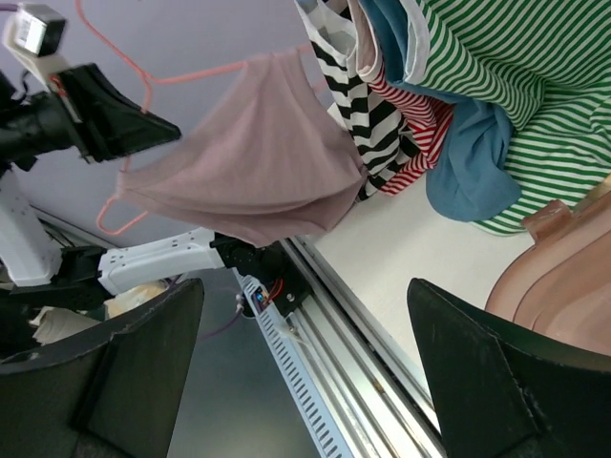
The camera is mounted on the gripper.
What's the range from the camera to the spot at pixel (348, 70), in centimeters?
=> From the lens, the spot at pixel (348, 70) is about 38.4 centimeters away.
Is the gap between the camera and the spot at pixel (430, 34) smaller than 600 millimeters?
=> Yep.
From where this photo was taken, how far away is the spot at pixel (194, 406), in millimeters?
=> The estimated depth of the spot at pixel (194, 406) from the camera is 674 millimeters.
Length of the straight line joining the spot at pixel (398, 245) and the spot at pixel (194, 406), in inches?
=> The estimated distance from the spot at pixel (194, 406) to the spot at pixel (398, 245) is 18.4 inches.
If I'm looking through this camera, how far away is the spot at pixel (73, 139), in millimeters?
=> In this image, the depth of the spot at pixel (73, 139) is roughly 401 millimeters.
